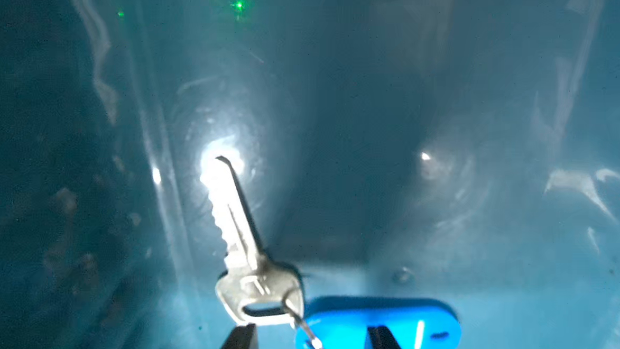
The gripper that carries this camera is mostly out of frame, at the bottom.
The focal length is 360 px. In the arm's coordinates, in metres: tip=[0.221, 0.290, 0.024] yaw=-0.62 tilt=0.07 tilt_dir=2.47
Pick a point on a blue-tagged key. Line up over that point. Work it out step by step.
Blue-tagged key: pixel (422, 323)
Spot straight below the gripper: (326, 310)
Gap right in the picture ≈ 0.027 m
Gap up in the picture ≈ -0.004 m
Picture right, in the arm's axes = (cos(yaw), sin(yaw)) = (cos(-0.62), sin(-0.62)) = (0.814, -0.581)
Picture up, in the arm's axes = (-sin(yaw), cos(yaw)) = (0.581, 0.814)
Move = gap right × picture right + gap up × picture up = 0.027 × (0.814, -0.581) + (-0.004) × (0.581, 0.814) = (0.020, -0.019) m
New position = tip + move = (0.221, 0.290) + (0.020, -0.019) = (0.241, 0.271) m
Length of the move = √(0.020² + (-0.019)²) = 0.028 m
Lined up before the move (within 0.02 m)? 0.028 ≥ 0.02, so no
